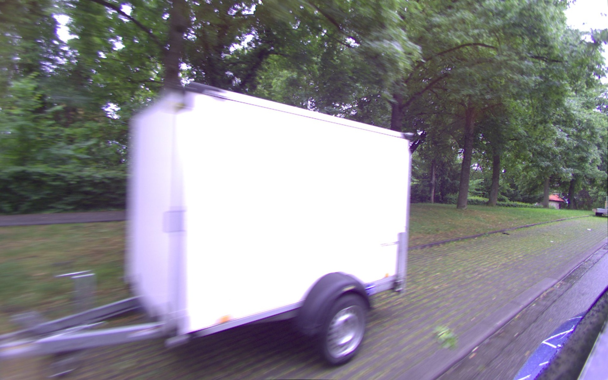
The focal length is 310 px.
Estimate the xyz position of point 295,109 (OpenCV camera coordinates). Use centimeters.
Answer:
(-4, -59, 250)

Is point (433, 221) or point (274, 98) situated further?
point (433, 221)

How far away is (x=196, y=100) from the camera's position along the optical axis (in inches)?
79.1

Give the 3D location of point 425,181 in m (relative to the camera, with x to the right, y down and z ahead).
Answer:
(13.77, -0.54, 34.38)

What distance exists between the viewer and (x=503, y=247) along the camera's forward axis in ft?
25.4

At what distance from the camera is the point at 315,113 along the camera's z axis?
8.62 feet

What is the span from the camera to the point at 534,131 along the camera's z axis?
30.0 feet

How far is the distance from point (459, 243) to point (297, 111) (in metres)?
7.29

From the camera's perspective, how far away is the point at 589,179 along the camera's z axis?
33.3 metres

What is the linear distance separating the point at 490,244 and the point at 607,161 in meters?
38.1

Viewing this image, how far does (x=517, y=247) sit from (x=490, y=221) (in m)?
4.94

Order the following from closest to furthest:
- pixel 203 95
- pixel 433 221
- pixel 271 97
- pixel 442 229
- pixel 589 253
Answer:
pixel 203 95
pixel 271 97
pixel 589 253
pixel 442 229
pixel 433 221

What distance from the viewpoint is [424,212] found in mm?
12101

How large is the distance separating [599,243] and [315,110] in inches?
431

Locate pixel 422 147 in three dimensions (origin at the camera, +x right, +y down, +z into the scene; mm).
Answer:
(11416, -3478, 29171)

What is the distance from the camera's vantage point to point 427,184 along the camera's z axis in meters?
35.7

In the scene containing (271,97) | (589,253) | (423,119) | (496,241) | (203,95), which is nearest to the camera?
(203,95)

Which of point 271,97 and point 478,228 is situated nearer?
point 271,97

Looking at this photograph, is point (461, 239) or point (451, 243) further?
point (461, 239)

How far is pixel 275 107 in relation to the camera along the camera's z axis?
2392 millimetres

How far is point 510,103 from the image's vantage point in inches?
391

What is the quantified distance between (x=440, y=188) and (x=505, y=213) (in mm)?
21362

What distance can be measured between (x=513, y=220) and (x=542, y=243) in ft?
19.1
